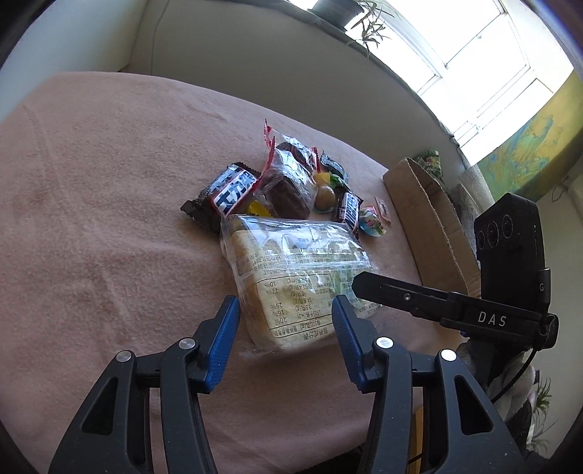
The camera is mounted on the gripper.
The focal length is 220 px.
Comparing the surface at <190, 206> and the surface at <251, 189>, the more distant object is the surface at <251, 189>.
Comparing the surface at <393, 197> and the surface at <291, 349>, the more distant object is the surface at <393, 197>.
Comparing the surface at <207, 130> and the surface at <142, 371>, the more distant object is the surface at <207, 130>.
The distance between the lens and the surface at <157, 358> is 6.8 cm.
The distance separating the surface at <207, 130> and the surface at <393, 197> is roughly 29.9 cm.
The distance separating the surface at <251, 189> and the surface at <291, 349> is roughly 12.3 cm.
